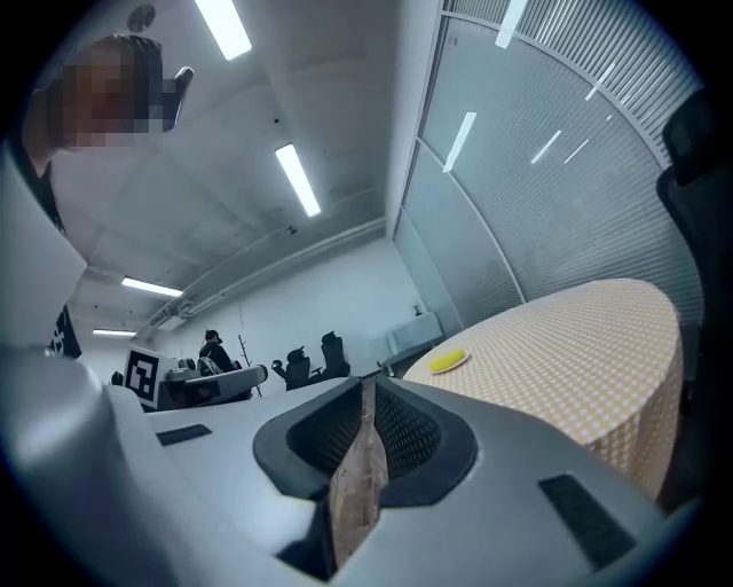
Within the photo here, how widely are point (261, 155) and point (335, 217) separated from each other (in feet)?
5.991

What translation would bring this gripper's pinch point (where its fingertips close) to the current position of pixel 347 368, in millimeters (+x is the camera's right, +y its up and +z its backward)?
(-352, -1248, -2766)

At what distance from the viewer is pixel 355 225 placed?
3939 mm

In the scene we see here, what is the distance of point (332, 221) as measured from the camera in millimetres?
3575

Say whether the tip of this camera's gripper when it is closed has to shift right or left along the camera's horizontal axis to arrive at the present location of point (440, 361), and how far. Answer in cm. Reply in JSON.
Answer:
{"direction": "right", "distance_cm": 29.0}

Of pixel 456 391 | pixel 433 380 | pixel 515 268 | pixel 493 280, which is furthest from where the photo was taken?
pixel 493 280

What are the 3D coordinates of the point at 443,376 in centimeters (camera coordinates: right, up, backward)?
(26.9, -29.6, -55.9)

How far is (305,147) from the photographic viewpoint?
209.6 cm

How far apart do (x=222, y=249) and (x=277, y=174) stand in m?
2.207

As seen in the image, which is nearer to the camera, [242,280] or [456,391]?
[456,391]

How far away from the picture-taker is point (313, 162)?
2397mm

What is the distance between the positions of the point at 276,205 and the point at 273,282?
164.5 cm

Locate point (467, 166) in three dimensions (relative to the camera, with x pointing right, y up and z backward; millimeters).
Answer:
(730, 930, -1010)

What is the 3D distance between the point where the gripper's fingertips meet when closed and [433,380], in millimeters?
588

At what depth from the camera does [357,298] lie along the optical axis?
3467mm

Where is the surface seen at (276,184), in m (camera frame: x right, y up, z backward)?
(-1.576, 1.884, -2.506)

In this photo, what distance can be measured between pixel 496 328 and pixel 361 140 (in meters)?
3.143

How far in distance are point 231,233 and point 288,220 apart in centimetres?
122.7

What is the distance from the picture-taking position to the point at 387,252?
3593mm

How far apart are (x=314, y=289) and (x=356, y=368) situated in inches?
71.30

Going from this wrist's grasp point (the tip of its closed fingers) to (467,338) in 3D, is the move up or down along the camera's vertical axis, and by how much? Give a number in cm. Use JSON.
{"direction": "down", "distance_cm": 18.2}

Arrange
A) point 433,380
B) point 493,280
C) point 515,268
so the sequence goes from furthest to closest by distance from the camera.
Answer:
point 493,280 > point 515,268 > point 433,380

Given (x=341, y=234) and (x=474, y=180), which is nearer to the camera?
(x=474, y=180)

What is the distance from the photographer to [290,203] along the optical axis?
9.911 ft

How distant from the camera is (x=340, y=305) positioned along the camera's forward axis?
11.348ft

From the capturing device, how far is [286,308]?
349.5cm

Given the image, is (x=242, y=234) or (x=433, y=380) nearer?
(x=433, y=380)
